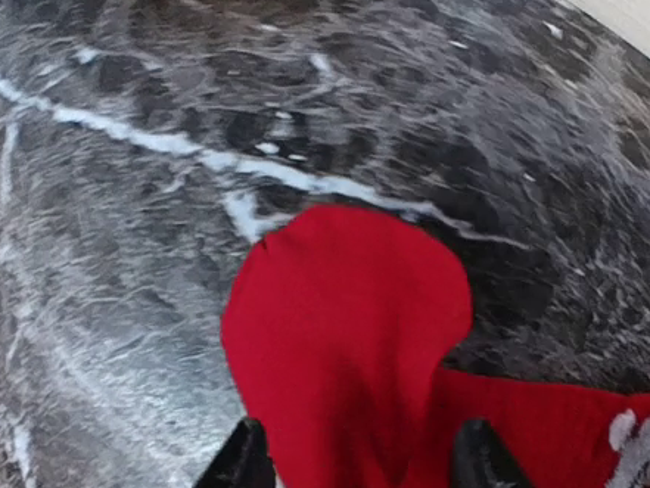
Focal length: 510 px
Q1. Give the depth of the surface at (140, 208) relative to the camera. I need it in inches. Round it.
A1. Maybe 6 in.

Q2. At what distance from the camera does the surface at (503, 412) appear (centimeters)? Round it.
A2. Estimated at 13 cm.

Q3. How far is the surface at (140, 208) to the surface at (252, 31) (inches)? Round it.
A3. Best guess: 3 in.

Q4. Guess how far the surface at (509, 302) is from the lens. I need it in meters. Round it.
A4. The camera is 0.14 m from the surface at (509, 302).

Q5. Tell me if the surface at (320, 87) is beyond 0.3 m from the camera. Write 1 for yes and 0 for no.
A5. 0

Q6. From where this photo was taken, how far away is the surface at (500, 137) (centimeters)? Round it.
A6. Its depth is about 15 cm.

